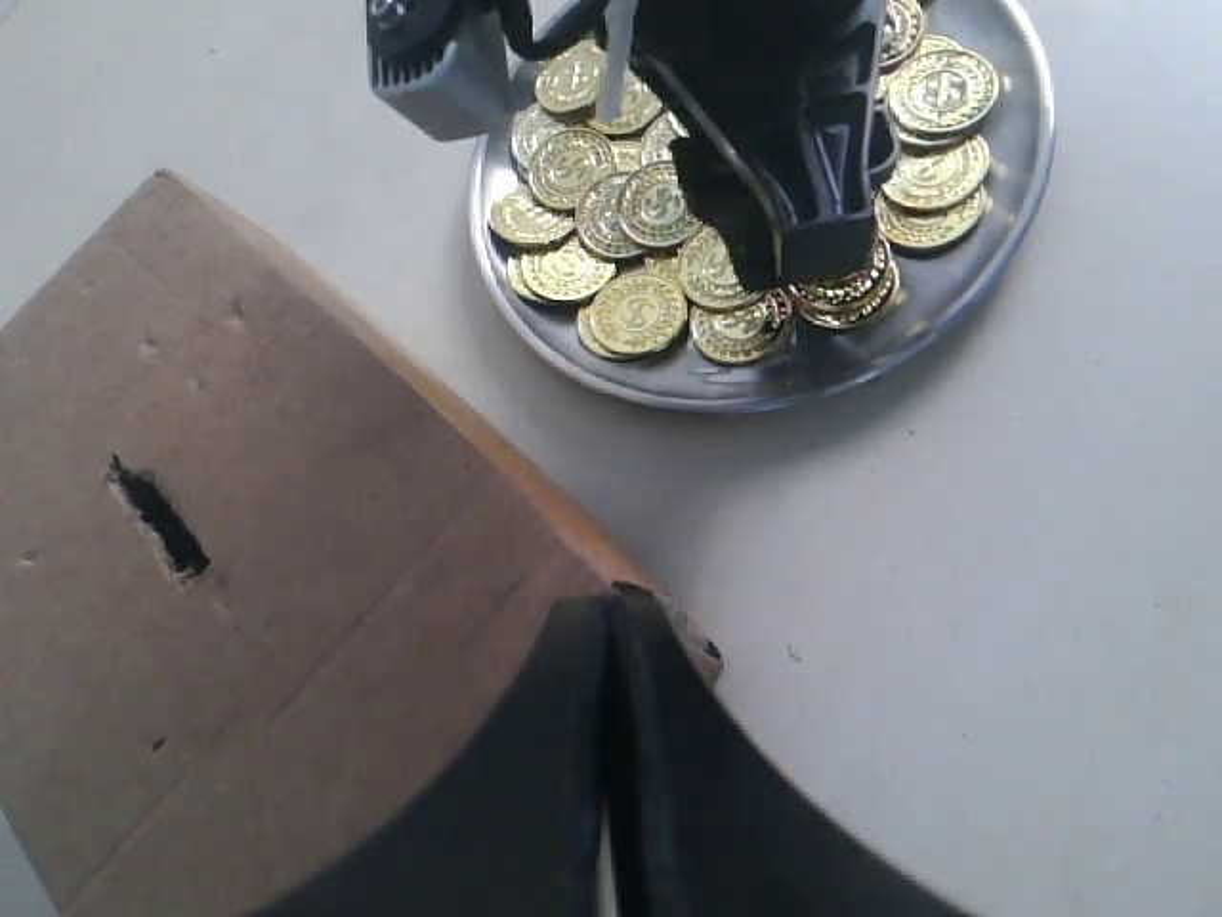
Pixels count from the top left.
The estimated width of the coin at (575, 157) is 3.4 cm.
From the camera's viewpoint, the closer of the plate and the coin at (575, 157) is the plate.
